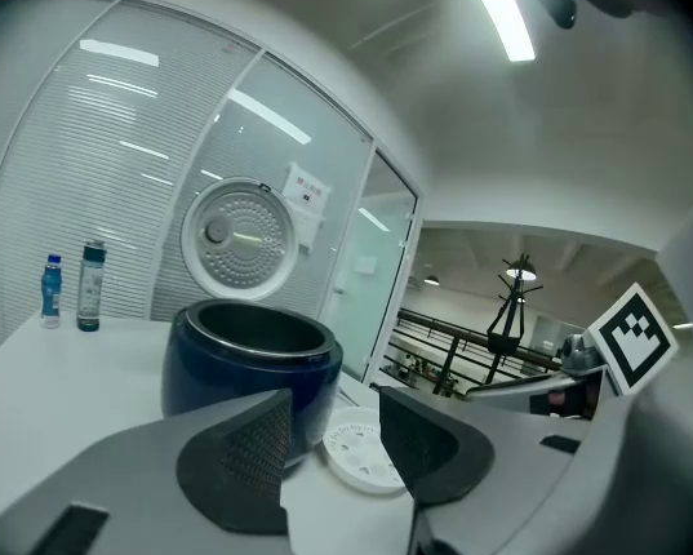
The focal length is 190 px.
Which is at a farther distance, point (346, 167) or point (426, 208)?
point (426, 208)

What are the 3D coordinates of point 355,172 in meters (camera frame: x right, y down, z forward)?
(0.077, -0.834, 1.460)

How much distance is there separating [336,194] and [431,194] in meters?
1.515

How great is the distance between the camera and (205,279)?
12.65 inches

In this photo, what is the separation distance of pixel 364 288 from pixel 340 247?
3.188 feet

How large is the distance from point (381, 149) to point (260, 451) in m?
2.007

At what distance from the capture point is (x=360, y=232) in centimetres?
216.0

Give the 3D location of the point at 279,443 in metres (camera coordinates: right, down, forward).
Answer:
(-0.031, 0.077, 0.070)

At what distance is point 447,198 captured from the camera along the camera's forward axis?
84.25 inches

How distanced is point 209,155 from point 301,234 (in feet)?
2.263

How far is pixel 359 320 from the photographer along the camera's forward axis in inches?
90.60

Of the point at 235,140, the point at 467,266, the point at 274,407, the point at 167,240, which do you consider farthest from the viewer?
the point at 467,266

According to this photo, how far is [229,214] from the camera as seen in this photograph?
34.8cm

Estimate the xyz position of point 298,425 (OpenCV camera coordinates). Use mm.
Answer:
(-56, 176, 191)

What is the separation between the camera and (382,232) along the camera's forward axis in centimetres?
218.4

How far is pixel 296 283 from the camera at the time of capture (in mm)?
1277

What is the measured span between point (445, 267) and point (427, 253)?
2.088 ft

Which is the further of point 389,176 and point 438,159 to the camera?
point 438,159

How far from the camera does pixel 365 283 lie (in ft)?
7.718

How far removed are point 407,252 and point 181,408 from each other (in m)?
2.216

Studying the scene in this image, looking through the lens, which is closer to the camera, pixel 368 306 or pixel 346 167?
pixel 346 167

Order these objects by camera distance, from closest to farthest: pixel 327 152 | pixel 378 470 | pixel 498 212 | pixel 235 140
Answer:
pixel 378 470, pixel 235 140, pixel 327 152, pixel 498 212

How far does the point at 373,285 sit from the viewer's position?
7.473ft
